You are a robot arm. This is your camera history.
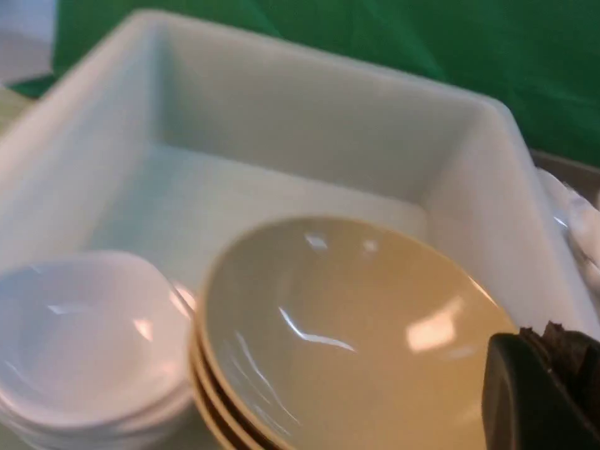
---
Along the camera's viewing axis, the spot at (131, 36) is 54.7 centimetres out.
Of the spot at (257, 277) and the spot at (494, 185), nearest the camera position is the spot at (257, 277).
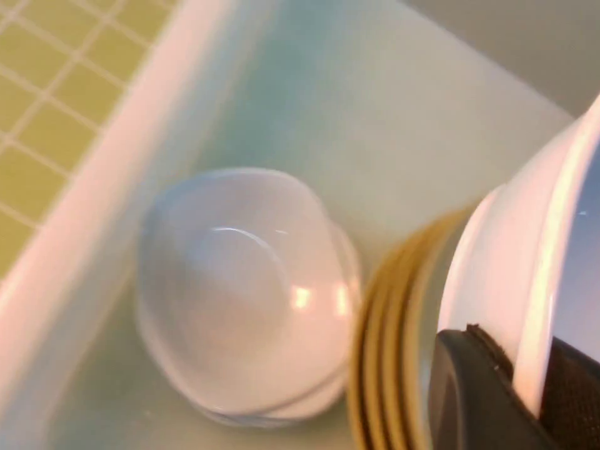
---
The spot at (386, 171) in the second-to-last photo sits 66.1 centimetres from the camera.
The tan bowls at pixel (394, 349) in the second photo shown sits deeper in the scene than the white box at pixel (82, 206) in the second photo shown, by 6.6 centimetres.
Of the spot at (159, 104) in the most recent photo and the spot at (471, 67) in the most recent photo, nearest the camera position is the spot at (159, 104) in the most recent photo.
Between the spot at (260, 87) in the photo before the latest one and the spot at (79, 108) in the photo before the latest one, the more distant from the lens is the spot at (260, 87) in the photo before the latest one.
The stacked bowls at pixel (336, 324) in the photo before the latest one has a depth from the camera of 41.0 centimetres.
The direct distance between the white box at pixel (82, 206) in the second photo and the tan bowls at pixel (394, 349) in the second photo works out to 16.1 centimetres.
